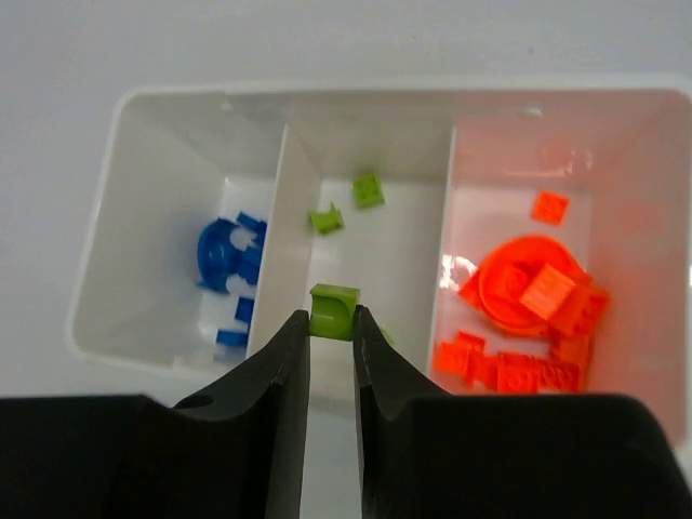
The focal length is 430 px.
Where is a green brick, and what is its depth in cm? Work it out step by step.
Location: (334, 304)
Endpoints: (310, 309), (352, 314)
Size in the image = √((352 − 310)² + (314 − 309)²) = 42 px
Physical size ≈ 1.3 cm
Depth = focal length × physical size / size in the image = 430 × 1.3 / 42 = 13.3 cm
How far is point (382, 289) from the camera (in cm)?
26.1
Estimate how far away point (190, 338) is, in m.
0.29
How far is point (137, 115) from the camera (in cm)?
22.9
